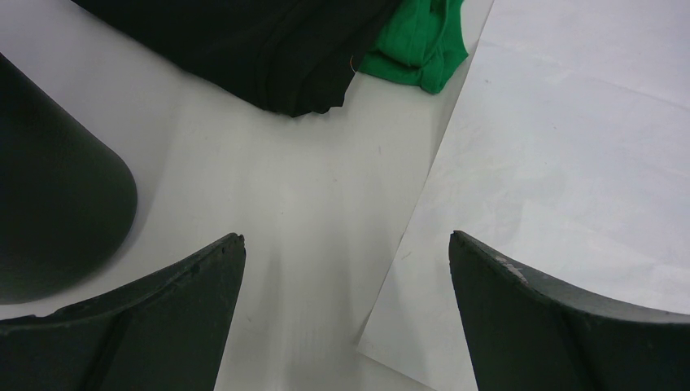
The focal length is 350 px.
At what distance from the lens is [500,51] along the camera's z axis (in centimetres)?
28.1

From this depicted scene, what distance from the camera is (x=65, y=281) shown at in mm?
174

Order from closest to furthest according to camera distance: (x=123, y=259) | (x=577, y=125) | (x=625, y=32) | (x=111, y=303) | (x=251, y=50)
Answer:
(x=111, y=303) → (x=123, y=259) → (x=251, y=50) → (x=577, y=125) → (x=625, y=32)

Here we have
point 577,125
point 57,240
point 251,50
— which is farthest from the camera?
point 577,125

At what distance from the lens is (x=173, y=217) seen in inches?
8.08

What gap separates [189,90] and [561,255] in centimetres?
26.6

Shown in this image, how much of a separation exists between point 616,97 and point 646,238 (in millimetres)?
115

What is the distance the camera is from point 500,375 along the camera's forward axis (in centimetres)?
9.8

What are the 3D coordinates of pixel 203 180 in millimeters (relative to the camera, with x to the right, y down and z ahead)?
(-91, -10, 217)

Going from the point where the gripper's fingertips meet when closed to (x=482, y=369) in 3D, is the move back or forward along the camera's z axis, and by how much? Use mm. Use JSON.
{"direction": "back", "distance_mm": 38}

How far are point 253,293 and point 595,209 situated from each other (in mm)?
211

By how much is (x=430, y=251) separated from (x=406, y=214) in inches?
1.03

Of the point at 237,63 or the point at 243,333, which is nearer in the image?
the point at 243,333

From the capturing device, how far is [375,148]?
0.767 feet

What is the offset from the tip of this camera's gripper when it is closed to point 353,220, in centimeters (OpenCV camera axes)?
(0.4, -0.4, 6.1)

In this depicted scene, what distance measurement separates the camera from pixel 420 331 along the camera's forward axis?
18.3 centimetres

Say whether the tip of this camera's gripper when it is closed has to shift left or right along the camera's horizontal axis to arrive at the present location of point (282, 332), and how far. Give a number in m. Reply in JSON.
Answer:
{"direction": "left", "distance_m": 0.033}

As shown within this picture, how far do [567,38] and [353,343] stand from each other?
297mm

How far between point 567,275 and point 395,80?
0.169 m

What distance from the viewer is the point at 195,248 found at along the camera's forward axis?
7.77 inches

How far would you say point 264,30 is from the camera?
0.219m

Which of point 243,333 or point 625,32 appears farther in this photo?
point 625,32

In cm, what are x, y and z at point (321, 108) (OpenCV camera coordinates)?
(-1.9, -5.7, 22.8)

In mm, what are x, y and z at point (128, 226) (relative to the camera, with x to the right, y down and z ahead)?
(-124, 17, 195)

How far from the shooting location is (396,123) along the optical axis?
244 millimetres

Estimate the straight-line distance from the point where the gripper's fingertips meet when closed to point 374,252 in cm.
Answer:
5.6

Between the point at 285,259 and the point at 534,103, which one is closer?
the point at 285,259
